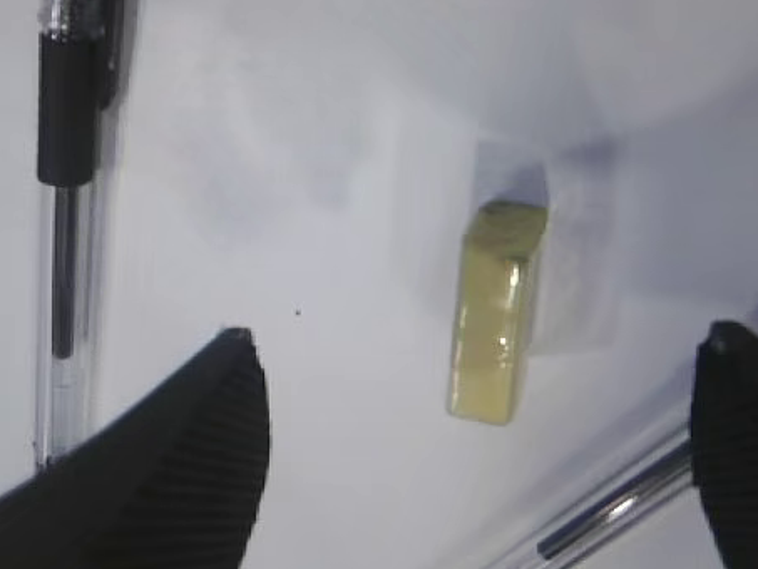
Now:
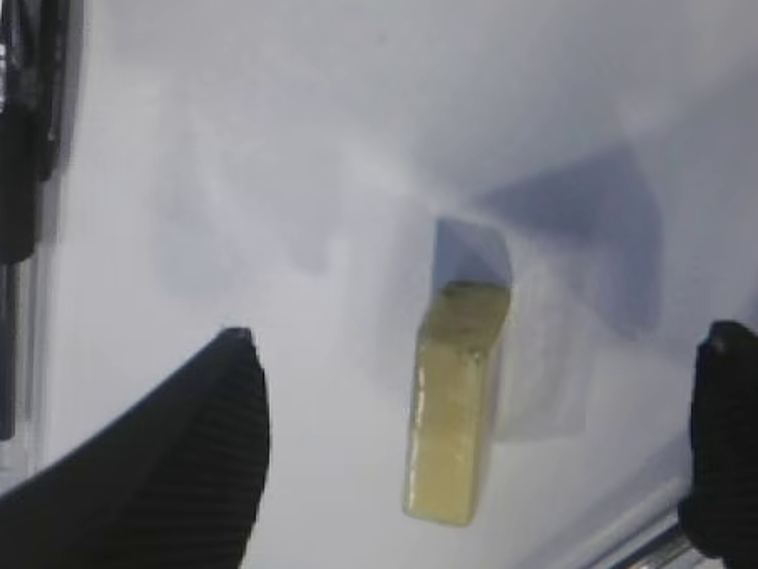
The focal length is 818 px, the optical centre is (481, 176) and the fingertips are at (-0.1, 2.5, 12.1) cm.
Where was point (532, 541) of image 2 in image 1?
[564, 450]
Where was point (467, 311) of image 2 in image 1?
[507, 225]
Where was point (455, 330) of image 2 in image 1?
[497, 241]
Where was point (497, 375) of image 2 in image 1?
[535, 287]
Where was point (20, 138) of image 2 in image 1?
[83, 66]
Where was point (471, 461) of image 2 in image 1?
[511, 362]
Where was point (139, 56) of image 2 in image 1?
out of view
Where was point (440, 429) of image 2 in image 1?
[482, 334]
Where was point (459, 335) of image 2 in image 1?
[500, 245]
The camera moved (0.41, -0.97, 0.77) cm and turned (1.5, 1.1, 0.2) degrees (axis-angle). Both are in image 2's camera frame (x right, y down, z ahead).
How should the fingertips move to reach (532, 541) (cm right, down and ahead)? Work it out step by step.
In image 1: (564, 450)
Lens distortion: small
Corrected for the turn = (564, 450) rotated by (-1.5, -1.1, -0.2) degrees = (550, 473)
Disparity in y = 473 - 541 = -68 px
Pixels from centre = 473 - 176 = 297 px
Depth = (focal length * move down - pixels from centre * move ahead) / disparity = (818 * (-0.97) - 297 * 0.77) / (-68) = (-793.46 - 228.69) / (-68) = -1022.15 / (-68) = 15.0 cm
Right of the camera = (x - centre x) * depth / focal length = (532 - 481) * 15.0 / 818 = 0.9 cm
Down from the camera = (y - centre y) * depth / focal length = (541 - 176) * 15.0 / 818 = 6.7 cm
From the fingertips = (right, down, depth) - fingertips = (0.9, 6.7, 15.0) - (-0.1, 2.5, 12.1) = (1.0, 4.2, 2.9) cm
Between the fingers? no
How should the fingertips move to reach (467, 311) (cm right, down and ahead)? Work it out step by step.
In image 1: (507, 225)
Lens distortion: small
Corrected for the turn = (507, 225) rotated by (-1.5, -1.1, -0.2) degrees = (492, 246)
Disparity in y = 246 - 311 = -65 px
Pixels from centre = 246 - 176 = 70 px
Depth = (focal length * move down - pixels from centre * move ahead) / disparity = (818 * (-0.97) - 70 * 0.77) / (-65) = (-793.46 - 53.9) / (-65) = -847.36 / (-65) = 13.0 cm
Right of the camera = (x - centre x) * depth / focal length = (467 - 481) * 13.0 / 818 = -0.2 cm
Down from the camera = (y - centre y) * depth / focal length = (311 - 176) * 13.0 / 818 = 2.1 cm
From the fingertips = (right, down, depth) - fingertips = (-0.2, 2.1, 13.0) - (-0.1, 2.5, 12.1) = (-0.1, -0.4, 0.9) cm
Between the fingers? maybe
